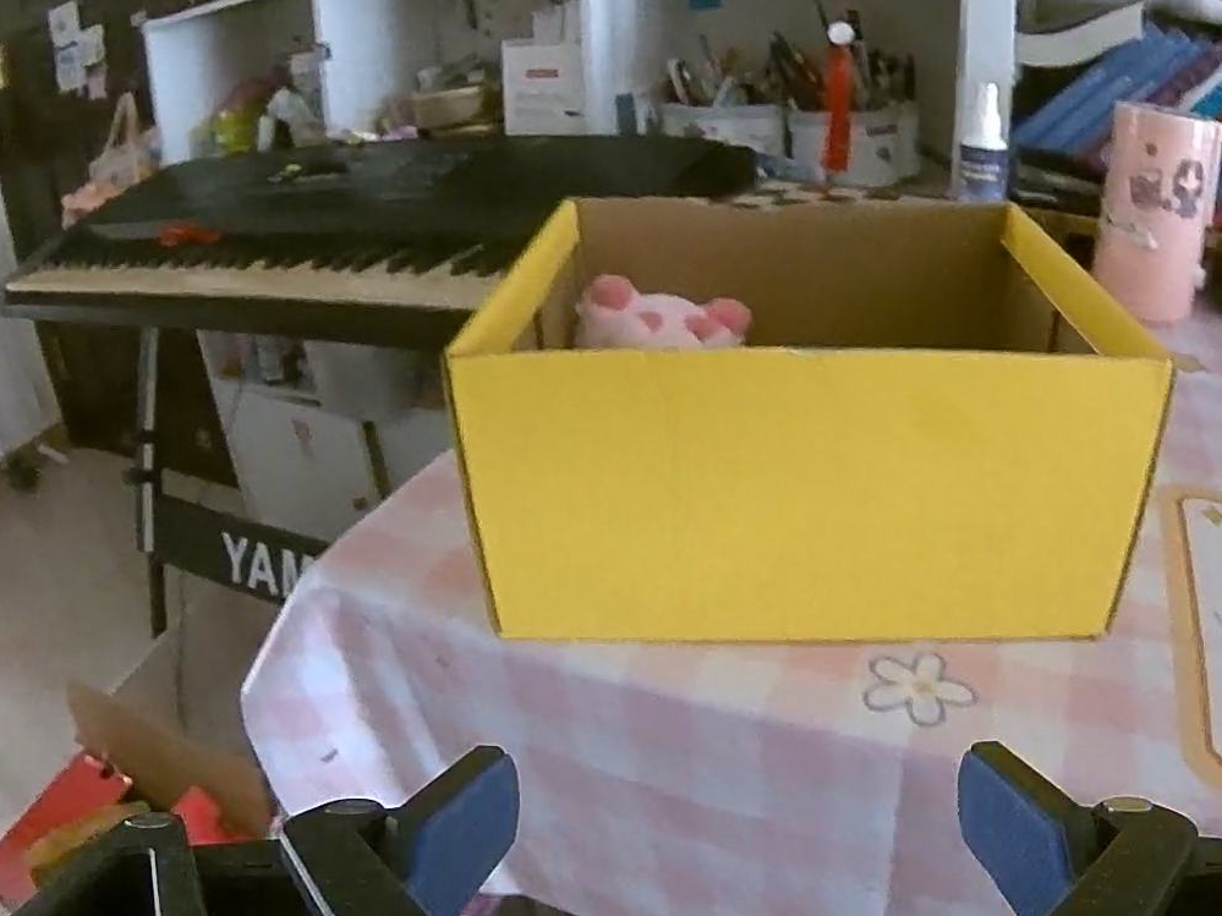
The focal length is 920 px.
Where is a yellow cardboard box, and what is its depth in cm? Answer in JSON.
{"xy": [811, 493], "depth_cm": 29.7}
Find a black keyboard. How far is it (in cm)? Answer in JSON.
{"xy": [346, 236], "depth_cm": 77.3}
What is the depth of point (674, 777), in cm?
34.1
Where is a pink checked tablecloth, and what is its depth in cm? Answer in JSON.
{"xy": [738, 799], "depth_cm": 33.4}
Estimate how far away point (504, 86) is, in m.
0.93
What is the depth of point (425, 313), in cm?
63.4
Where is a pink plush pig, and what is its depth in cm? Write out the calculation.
Position in the image: (664, 316)
Endpoints: (576, 312), (751, 312)
Apparent size = 751 - 576 = 175 px
Physical size ≈ 8.7 cm
Depth = focal length · physical size / apparent size = 920 · 8.7 / 175 = 45.7 cm
